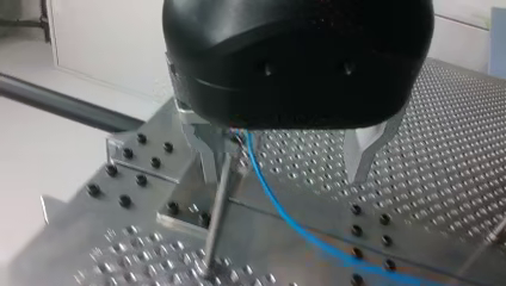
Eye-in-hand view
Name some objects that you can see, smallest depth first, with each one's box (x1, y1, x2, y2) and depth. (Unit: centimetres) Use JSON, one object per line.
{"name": "metal rod", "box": [202, 153, 232, 276], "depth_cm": 26.6}
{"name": "black bolt", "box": [199, 212, 211, 228], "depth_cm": 32.0}
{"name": "black bolt", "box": [167, 201, 179, 216], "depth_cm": 32.0}
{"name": "black bolt", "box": [119, 195, 131, 209], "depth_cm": 32.1}
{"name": "black bolt", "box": [87, 184, 101, 198], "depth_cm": 32.3}
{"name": "black bolt", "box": [383, 259, 396, 272], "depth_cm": 33.4}
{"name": "black bolt", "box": [351, 248, 364, 260], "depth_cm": 33.6}
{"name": "black bolt", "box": [136, 174, 147, 186], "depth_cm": 34.4}
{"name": "black bolt", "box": [106, 164, 118, 176], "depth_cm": 35.0}
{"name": "black bolt", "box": [351, 225, 363, 237], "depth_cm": 35.6}
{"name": "black bolt", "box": [382, 235, 393, 247], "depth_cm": 35.9}
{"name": "black bolt", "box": [150, 157, 161, 169], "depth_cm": 36.7}
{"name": "black bolt", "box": [380, 213, 390, 225], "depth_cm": 37.8}
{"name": "black bolt", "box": [351, 204, 362, 216], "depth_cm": 38.7}
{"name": "black bolt", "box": [137, 133, 147, 144], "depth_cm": 39.3}
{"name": "black tube", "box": [0, 73, 143, 132], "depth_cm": 47.2}

